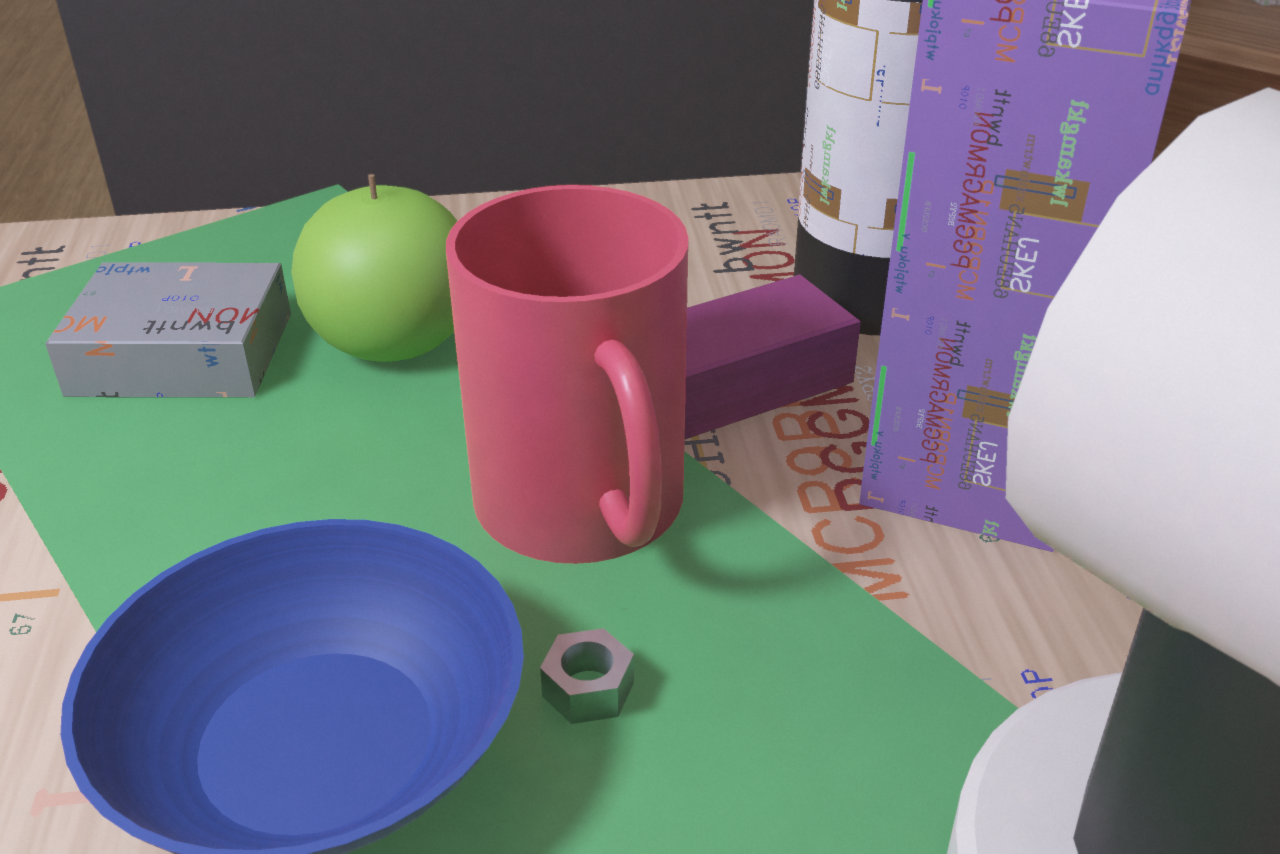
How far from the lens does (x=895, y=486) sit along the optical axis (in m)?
0.472

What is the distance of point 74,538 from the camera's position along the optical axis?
46.9cm

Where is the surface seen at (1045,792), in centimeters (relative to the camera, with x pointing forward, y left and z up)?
(33.5, -10.6, -9.5)

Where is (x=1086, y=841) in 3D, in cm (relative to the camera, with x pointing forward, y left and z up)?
(31.4, -10.9, -10.1)

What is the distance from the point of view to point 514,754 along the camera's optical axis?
0.389 metres

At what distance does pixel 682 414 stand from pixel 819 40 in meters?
0.178

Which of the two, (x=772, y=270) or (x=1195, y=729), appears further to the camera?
(x=772, y=270)

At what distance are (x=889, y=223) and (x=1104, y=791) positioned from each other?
29.8 centimetres

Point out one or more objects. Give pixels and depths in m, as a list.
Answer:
- nut (590, 693): 0.392 m
- block (764, 352): 0.509 m

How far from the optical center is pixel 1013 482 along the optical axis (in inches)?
10.25

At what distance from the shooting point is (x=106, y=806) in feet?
1.089

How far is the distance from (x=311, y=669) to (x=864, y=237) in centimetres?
29.2

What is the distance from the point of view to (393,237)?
51.7cm

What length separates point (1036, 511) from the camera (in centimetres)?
25.9

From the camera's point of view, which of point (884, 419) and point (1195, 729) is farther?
point (884, 419)

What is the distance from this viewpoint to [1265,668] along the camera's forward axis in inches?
9.13

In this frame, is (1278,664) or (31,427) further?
(31,427)

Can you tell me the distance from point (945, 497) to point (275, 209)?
0.395 meters
